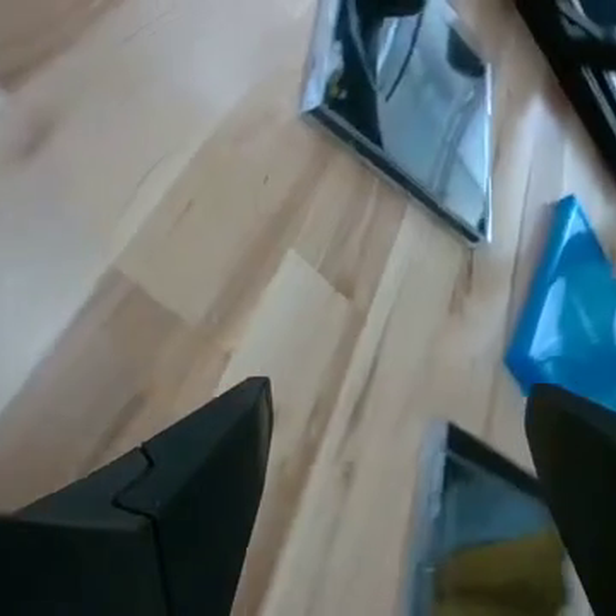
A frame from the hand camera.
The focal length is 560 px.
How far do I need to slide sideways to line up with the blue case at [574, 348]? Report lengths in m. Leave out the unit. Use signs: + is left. -0.122
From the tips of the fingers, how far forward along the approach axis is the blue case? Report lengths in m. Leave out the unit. 0.219
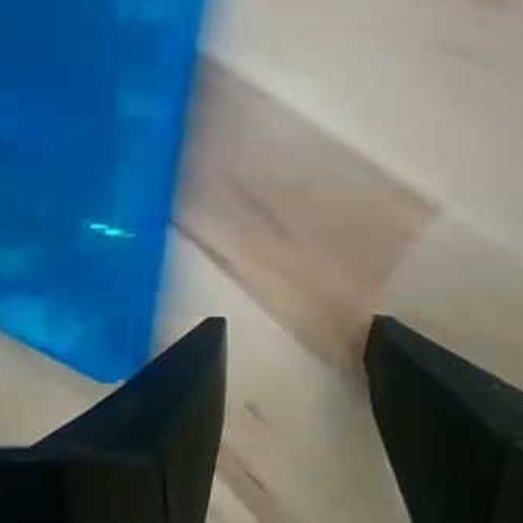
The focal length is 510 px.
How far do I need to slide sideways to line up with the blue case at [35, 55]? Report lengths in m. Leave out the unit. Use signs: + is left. 0.084
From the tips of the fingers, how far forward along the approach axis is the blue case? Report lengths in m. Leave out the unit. 0.086
